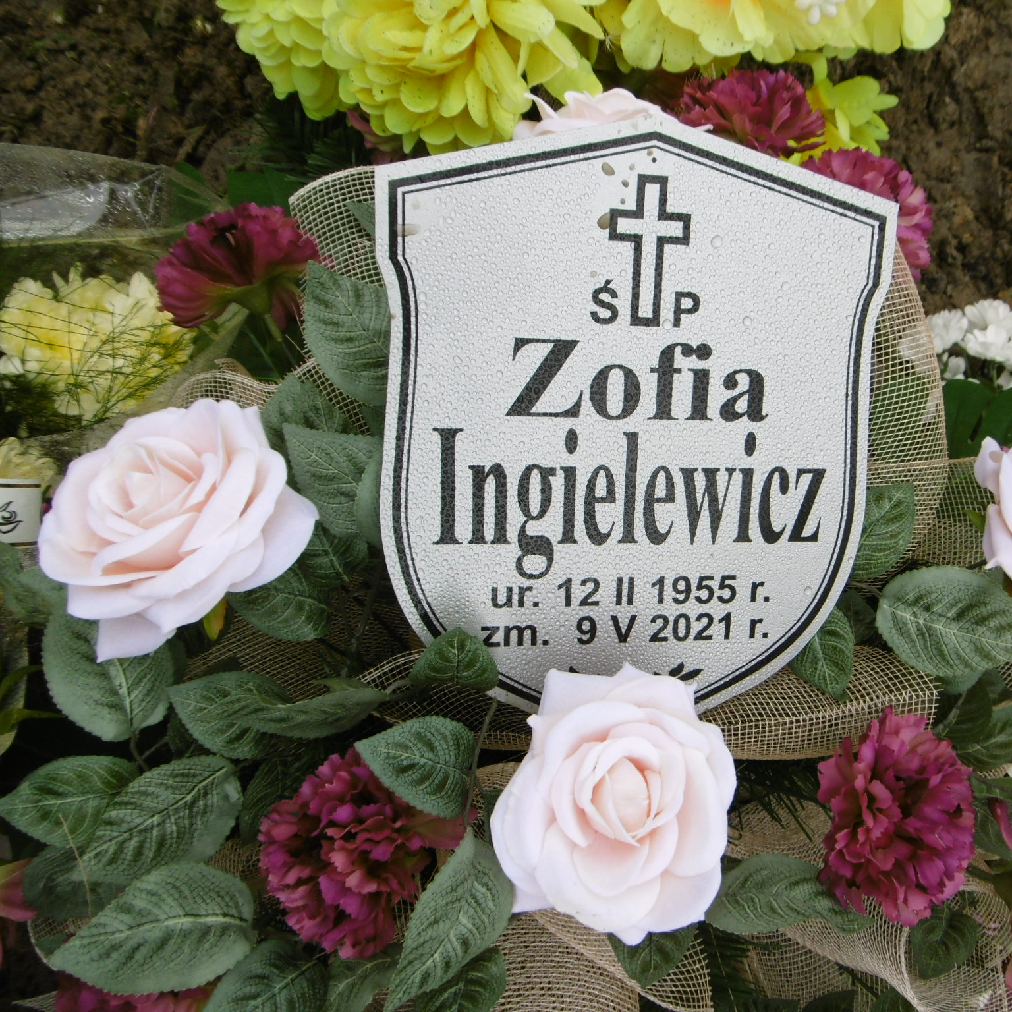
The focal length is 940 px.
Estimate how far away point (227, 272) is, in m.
0.428
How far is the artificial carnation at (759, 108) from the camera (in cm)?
47.5
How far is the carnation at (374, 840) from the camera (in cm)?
43.5
